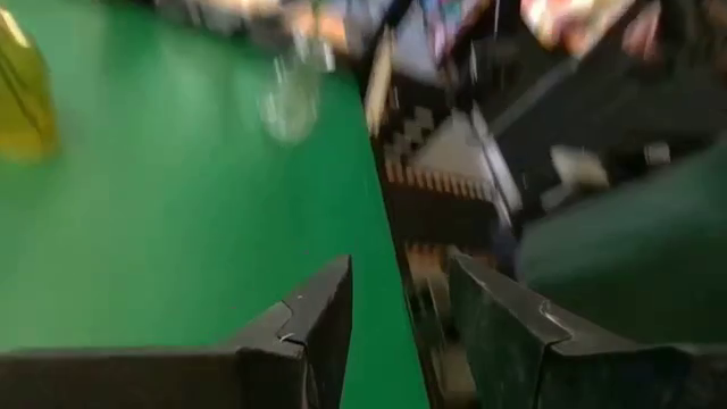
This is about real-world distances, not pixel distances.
The vector from the spot at pixel (51, 256) to the spot at pixel (187, 76) has a length of 11.2 inches.
The distance from the spot at pixel (97, 299) to the spot at pixel (128, 133) is 7.5 inches.
The spot at pixel (491, 325) has a depth from the camera of 3.0 inches.
In this image, the depth of the spot at pixel (187, 76) is roughly 19.3 inches.
The spot at pixel (183, 91) is at a depth of 18.6 inches.
Between the spot at pixel (51, 256) and the spot at pixel (128, 133), the lens is nearest to the spot at pixel (51, 256).
Between the spot at pixel (97, 299) and the spot at pixel (138, 100), the object deeper in the scene is the spot at pixel (138, 100).
The vector from the spot at pixel (138, 100) to the spot at pixel (491, 325) has a length of 19.2 inches.
